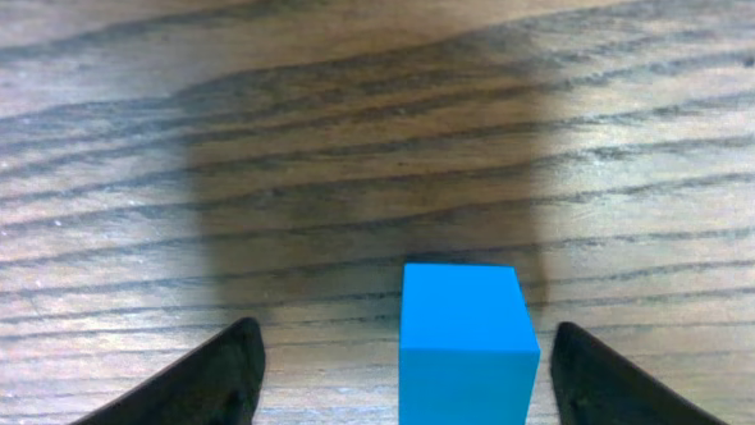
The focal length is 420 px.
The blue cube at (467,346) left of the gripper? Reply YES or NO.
NO.
